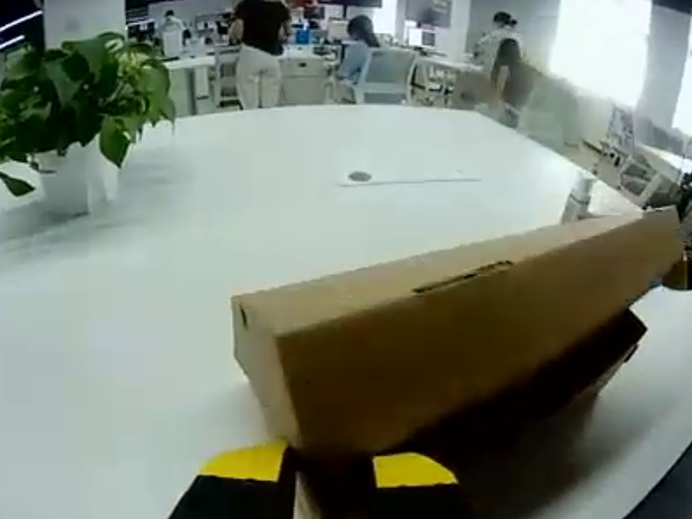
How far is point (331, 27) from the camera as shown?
285.9 cm

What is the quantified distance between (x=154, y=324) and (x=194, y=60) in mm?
3280

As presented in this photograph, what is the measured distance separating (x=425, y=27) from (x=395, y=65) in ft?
3.686

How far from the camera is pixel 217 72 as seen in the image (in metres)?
2.570

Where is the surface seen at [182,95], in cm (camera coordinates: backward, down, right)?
(-264.4, -139.0, -134.3)

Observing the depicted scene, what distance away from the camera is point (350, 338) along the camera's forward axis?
3.75 inches

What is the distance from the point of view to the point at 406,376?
10.0 centimetres

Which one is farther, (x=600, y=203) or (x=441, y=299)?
(x=600, y=203)

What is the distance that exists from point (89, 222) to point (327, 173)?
0.406m

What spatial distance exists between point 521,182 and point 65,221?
0.848 m

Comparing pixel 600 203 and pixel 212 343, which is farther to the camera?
pixel 600 203

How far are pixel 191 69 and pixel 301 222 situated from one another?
2846 mm

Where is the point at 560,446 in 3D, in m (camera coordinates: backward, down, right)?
(-0.236, 0.149, 0.177)

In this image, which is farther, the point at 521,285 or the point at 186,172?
the point at 186,172

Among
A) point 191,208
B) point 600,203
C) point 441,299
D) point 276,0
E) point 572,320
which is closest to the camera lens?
point 441,299

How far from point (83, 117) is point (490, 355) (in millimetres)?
540

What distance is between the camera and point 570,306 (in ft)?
0.448

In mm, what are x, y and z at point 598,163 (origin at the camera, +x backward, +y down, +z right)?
(-3291, -1089, 2803)

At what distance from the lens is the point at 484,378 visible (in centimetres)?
11.3

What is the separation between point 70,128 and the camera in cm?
37.5

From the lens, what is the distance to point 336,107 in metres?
1.062

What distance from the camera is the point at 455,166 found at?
0.706 meters

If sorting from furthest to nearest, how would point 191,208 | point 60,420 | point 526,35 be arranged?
point 526,35 → point 191,208 → point 60,420
